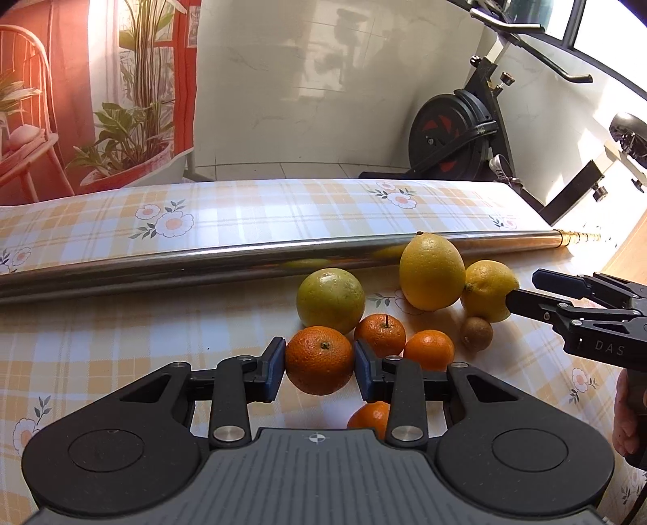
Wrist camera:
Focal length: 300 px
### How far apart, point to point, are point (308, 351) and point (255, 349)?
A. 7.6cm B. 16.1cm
A. 7.6cm

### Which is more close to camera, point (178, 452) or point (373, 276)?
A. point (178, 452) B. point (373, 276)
A. point (178, 452)

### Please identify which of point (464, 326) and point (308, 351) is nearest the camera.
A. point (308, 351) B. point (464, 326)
A. point (308, 351)

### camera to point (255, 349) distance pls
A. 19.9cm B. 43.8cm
A. 19.9cm

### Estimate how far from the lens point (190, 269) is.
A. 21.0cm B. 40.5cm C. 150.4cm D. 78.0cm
A. 21.0cm

